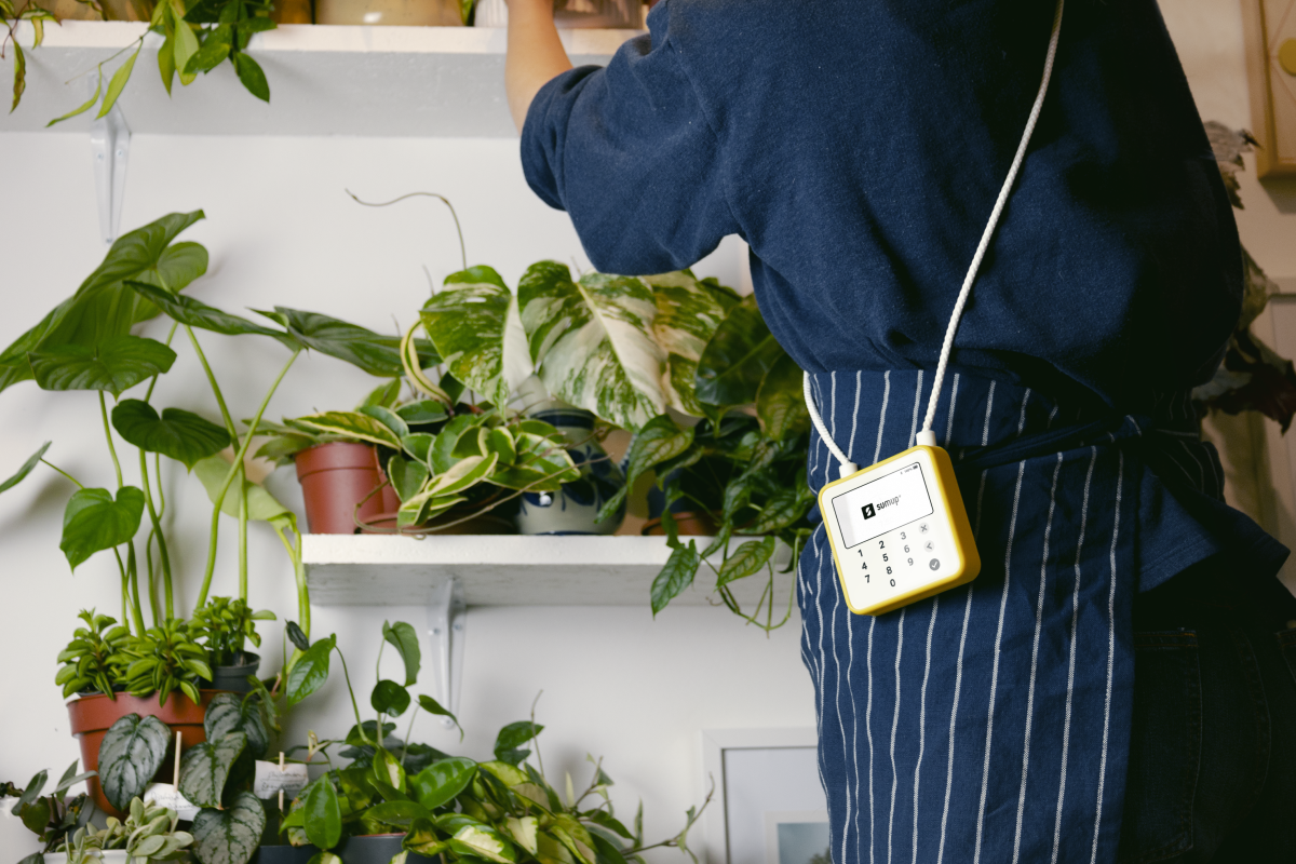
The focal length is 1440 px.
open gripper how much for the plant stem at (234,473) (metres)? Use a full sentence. The plant stem at (234,473) has a width of 0.007 meters.
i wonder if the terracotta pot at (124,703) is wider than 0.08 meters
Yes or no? Yes.
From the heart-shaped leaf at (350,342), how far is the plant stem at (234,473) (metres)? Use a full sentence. The straight-line distance between the heart-shaped leaf at (350,342) and the plant stem at (234,473) is 0.149 meters.
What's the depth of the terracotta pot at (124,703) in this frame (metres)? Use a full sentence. Measured from the camera, the terracotta pot at (124,703) is 1.118 meters away.
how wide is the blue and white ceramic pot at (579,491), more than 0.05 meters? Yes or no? Yes.
